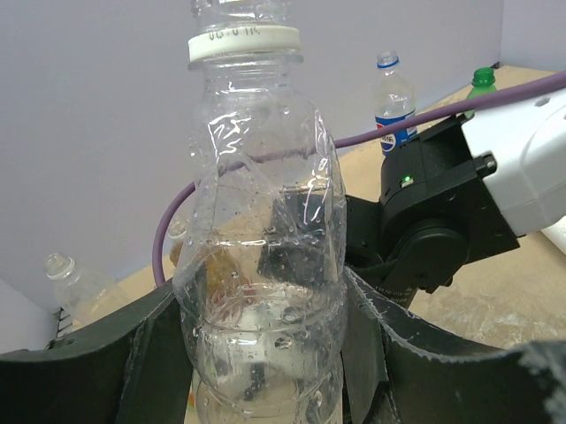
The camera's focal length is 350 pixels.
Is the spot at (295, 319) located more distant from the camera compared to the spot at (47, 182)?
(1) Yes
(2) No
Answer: (2)
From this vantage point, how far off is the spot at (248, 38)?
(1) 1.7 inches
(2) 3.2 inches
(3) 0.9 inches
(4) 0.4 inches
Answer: (2)
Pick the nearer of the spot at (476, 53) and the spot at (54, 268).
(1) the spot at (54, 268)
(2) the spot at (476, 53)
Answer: (1)
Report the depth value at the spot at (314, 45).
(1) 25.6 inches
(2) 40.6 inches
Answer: (1)
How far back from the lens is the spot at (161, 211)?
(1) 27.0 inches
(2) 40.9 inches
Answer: (1)
